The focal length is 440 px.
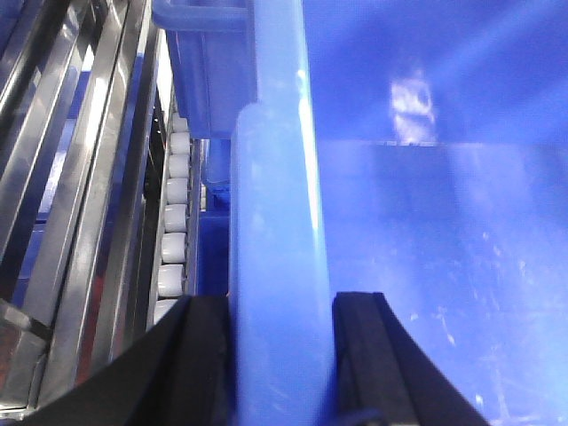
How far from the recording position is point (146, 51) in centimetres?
64.4

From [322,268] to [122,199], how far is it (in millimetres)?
434

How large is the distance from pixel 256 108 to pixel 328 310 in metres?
0.057

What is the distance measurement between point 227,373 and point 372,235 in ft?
0.760

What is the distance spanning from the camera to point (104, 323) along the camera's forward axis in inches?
16.33

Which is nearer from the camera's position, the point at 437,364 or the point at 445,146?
the point at 437,364

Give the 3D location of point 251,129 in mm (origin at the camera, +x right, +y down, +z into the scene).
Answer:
(-5, -17, 116)

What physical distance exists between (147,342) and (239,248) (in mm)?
26

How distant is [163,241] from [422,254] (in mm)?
274

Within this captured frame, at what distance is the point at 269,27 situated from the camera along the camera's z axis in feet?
0.462

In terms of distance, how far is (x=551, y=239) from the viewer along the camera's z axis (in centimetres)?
31.4

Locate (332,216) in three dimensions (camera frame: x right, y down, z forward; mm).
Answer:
(43, 16, 310)

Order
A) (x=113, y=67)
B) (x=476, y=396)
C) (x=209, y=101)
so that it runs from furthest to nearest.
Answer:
(x=113, y=67)
(x=209, y=101)
(x=476, y=396)

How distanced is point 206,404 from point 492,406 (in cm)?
24.8

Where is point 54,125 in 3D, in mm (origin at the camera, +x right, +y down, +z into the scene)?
(-239, -75, 491)

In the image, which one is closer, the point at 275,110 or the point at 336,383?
the point at 336,383

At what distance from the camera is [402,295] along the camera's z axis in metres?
0.282

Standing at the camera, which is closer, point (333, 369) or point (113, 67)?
point (333, 369)

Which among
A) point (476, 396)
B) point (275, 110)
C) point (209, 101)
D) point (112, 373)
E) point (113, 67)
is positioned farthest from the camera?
point (113, 67)

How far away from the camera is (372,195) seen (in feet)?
1.045

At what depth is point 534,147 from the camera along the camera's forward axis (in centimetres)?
34.0

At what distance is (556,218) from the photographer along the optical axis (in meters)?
0.321

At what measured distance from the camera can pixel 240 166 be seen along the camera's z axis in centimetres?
11.0
